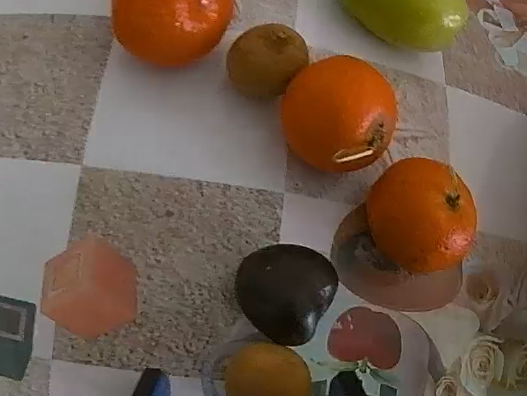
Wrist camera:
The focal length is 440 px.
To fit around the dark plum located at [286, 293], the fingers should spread 2.7 centimetres.
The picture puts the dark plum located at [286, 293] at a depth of 11.8 centimetres.
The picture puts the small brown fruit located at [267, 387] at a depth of 11.5 centimetres.
